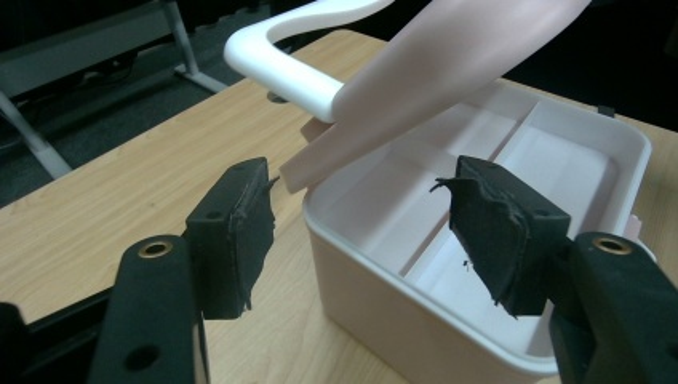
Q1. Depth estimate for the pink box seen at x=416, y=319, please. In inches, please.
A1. About 7.3 inches from the camera.

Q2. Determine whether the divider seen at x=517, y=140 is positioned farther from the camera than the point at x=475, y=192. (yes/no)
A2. Yes.

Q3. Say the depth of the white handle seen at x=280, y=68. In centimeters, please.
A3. Close to 14.8 centimeters.

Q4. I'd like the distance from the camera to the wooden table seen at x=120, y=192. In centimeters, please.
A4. That's 39.3 centimeters.

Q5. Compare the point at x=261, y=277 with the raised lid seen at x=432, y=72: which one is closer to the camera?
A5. The raised lid seen at x=432, y=72 is nearer the lens.

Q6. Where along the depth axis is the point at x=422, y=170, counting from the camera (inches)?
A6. Estimated at 10.0 inches.

